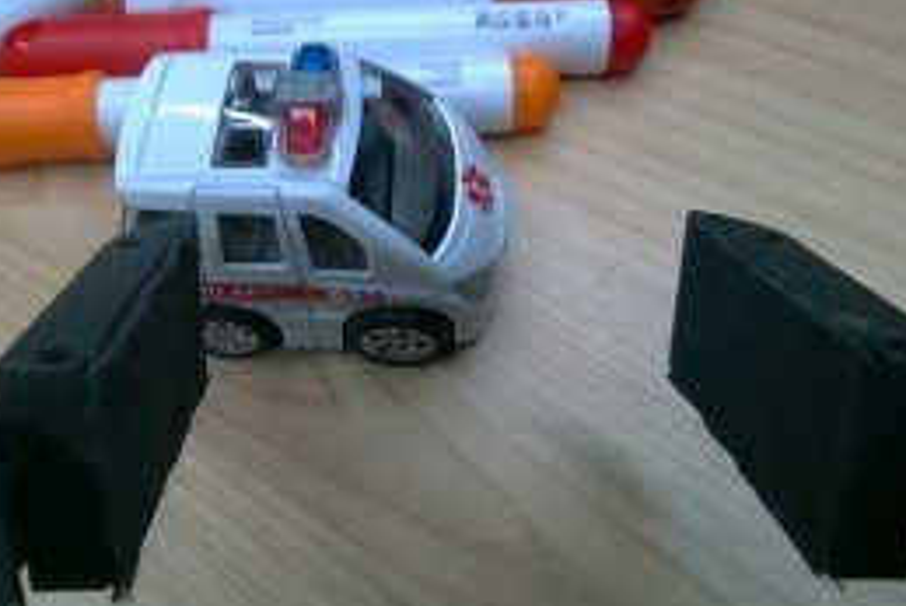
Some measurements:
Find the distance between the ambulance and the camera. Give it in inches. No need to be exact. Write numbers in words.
four inches
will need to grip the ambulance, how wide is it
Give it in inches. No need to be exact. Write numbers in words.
two inches
